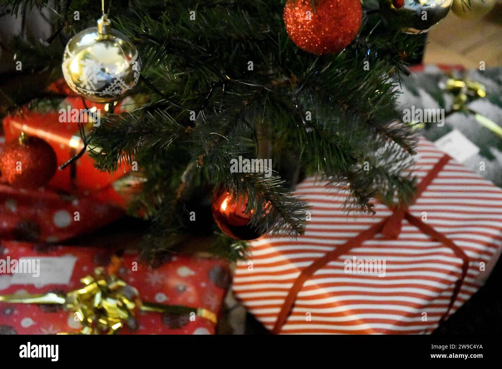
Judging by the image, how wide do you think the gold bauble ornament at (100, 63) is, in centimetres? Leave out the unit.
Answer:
6.1
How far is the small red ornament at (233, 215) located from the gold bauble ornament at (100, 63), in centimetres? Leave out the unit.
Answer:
17.5
